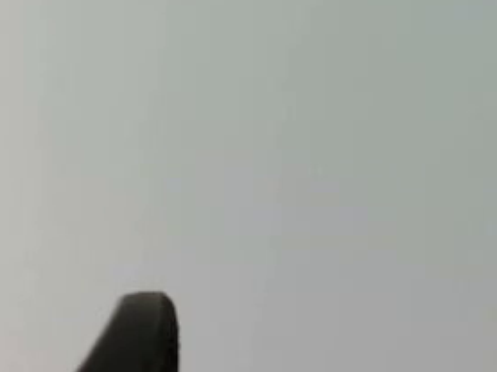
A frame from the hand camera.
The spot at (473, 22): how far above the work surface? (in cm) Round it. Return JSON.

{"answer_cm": 0}

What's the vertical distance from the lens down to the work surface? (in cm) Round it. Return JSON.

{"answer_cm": 38}

